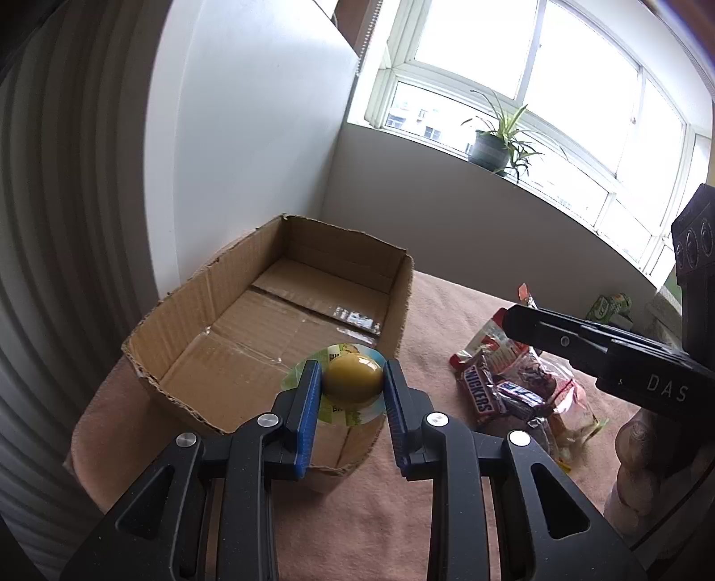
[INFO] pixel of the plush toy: No plush toy visible
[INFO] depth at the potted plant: 681 mm
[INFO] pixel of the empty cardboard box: (188, 313)
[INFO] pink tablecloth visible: 1
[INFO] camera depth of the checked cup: Checked cup not found
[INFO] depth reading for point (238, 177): 298 mm
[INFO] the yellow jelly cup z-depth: 109 mm
